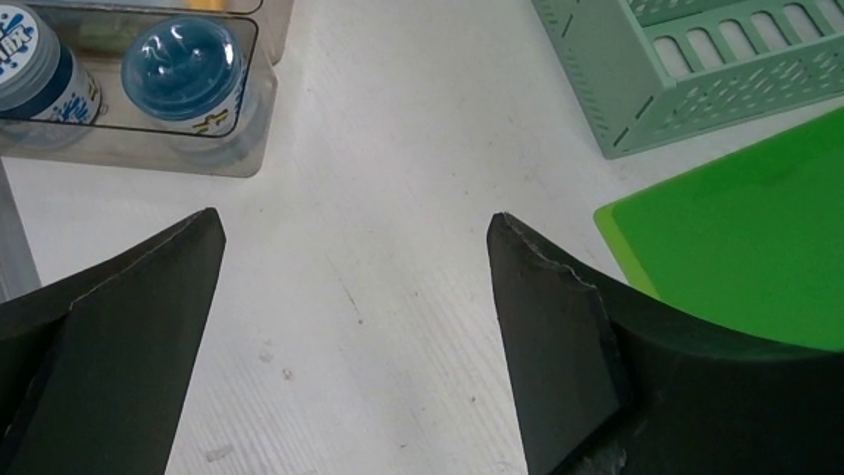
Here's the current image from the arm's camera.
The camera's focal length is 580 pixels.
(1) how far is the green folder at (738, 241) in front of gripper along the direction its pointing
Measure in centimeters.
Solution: 9.3 cm
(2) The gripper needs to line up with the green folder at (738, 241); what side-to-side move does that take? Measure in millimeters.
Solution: 214 mm to the right
